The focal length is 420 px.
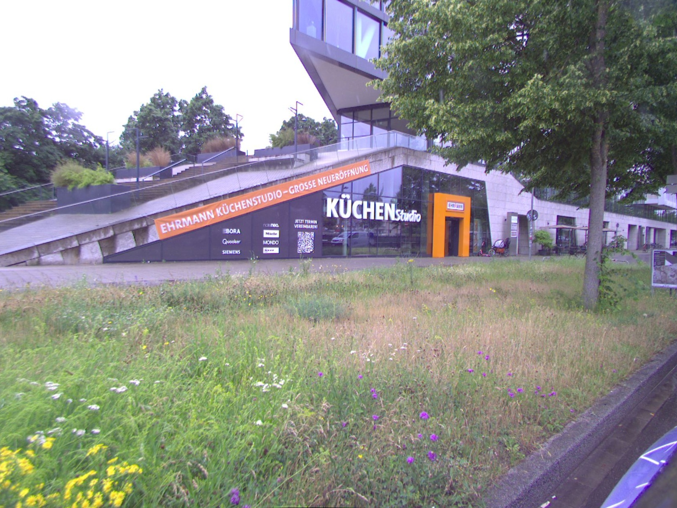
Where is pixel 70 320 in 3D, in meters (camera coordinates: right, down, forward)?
(-2.95, 0.70, 4.48)

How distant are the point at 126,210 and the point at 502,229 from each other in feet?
90.6

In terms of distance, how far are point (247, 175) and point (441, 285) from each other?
14510 millimetres

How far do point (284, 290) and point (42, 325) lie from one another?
14.0ft

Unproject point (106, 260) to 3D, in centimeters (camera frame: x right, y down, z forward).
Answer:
(-845, 24, 1489)

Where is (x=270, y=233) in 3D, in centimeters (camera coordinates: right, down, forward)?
(-317, -94, 1929)

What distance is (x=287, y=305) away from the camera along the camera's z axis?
660cm

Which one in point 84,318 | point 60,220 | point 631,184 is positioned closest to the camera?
point 84,318

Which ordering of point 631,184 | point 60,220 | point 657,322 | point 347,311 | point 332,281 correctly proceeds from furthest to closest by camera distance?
point 631,184 > point 60,220 > point 332,281 > point 657,322 > point 347,311

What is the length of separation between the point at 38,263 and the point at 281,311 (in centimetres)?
1176

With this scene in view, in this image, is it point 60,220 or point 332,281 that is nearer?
point 332,281

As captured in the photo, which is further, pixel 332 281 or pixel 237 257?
pixel 237 257

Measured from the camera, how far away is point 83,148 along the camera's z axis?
39328 mm

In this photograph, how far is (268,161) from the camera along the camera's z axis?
23.3 meters

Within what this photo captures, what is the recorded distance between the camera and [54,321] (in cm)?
462

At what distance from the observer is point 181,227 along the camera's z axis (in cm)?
1657

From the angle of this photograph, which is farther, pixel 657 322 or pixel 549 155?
pixel 549 155

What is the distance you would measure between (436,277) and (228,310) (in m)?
6.58

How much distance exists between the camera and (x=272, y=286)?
8.61 m

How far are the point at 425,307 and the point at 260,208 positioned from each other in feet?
41.9

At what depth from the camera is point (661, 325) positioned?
6.69 m

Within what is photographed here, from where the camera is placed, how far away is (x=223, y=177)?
22.5 m

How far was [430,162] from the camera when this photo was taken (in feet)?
88.2
